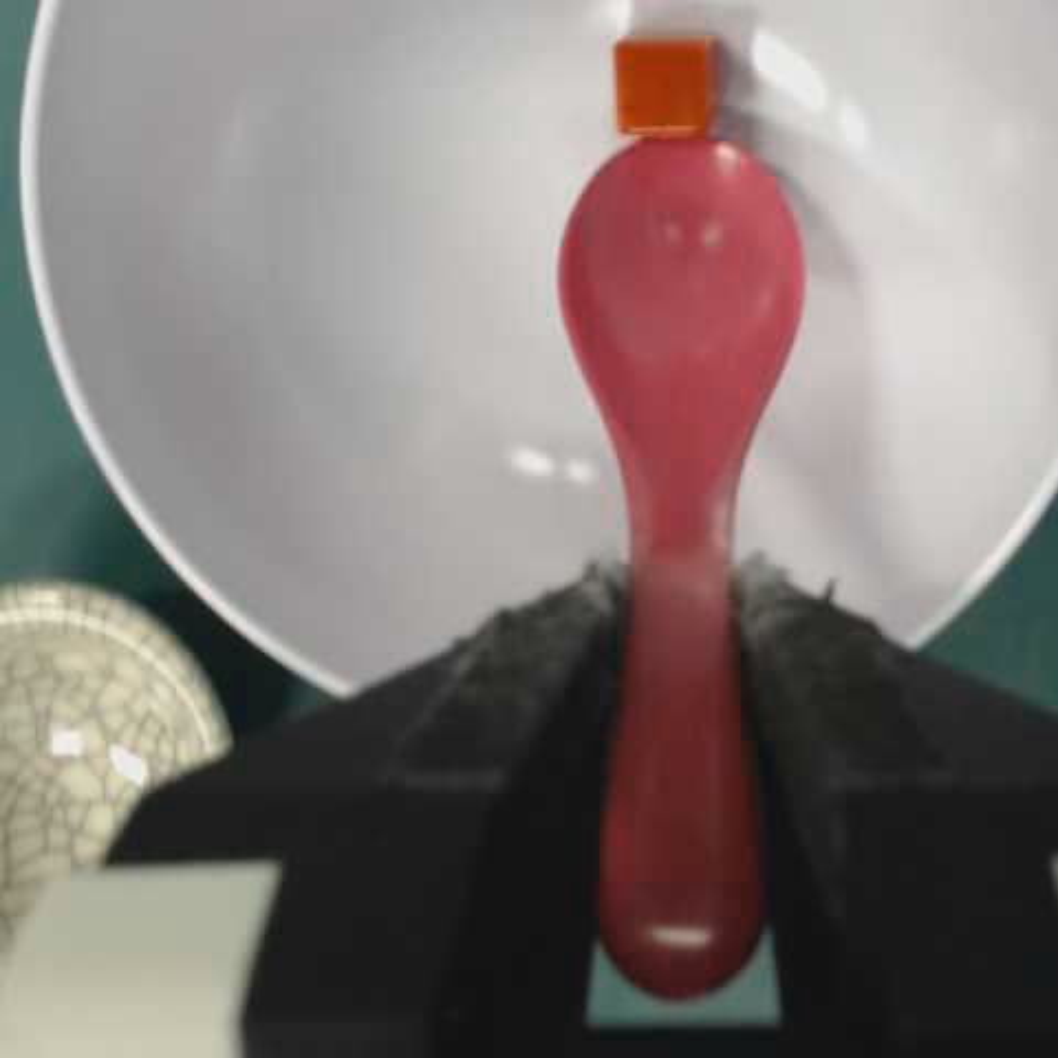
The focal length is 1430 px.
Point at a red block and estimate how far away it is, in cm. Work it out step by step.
Position in the image: (664, 82)
Opposite edges: (616, 88), (719, 88)
Span in pixels = 719 - 616 = 103 px
Actual span ≈ 1.7 cm
Depth = focal length × actual span / span in pixels = 1430 × 1.7 / 103 = 23.6 cm
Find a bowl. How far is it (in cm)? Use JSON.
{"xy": [946, 397], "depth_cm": 23.9}
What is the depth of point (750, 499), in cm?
25.4
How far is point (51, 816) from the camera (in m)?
0.29
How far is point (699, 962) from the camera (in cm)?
13.7
